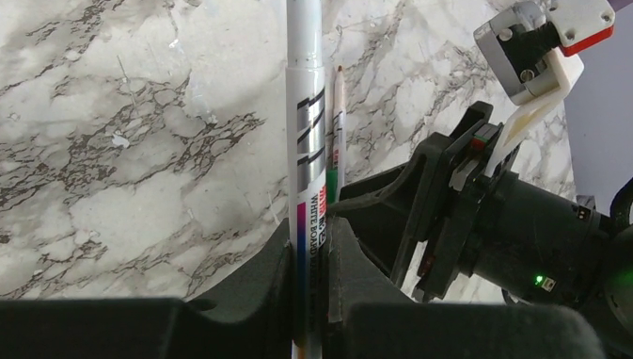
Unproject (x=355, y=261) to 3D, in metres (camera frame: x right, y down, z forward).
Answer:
(0.010, 0.020, 0.101)

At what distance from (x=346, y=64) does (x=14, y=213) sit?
23.8 cm

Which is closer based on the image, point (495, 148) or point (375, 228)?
point (495, 148)

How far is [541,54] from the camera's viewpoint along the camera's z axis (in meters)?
0.162

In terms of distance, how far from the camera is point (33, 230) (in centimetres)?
19.9

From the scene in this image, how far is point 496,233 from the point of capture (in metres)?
0.195

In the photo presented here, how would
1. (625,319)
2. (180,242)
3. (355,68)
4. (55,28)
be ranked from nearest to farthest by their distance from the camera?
(625,319)
(55,28)
(180,242)
(355,68)

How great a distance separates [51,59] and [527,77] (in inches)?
8.74

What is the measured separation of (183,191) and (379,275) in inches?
7.10

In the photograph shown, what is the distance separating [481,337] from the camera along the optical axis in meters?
0.032

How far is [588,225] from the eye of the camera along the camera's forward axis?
0.184 meters

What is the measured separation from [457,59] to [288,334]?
40.1 centimetres

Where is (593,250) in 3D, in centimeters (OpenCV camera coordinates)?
(12.5, 3.2, 17.8)

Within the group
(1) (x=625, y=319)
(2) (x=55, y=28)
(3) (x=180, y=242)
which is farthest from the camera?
(3) (x=180, y=242)

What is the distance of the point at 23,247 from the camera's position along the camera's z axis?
0.197m

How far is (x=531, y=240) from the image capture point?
0.617ft

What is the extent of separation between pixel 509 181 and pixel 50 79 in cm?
23.3

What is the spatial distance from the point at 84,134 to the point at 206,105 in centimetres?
6.9

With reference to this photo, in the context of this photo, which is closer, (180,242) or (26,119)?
(26,119)

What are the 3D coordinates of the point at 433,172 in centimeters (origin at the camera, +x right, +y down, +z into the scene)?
(5.3, -0.3, 18.2)

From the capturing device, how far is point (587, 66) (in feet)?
2.070

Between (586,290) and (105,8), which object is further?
(105,8)

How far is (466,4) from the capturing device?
43.9 centimetres
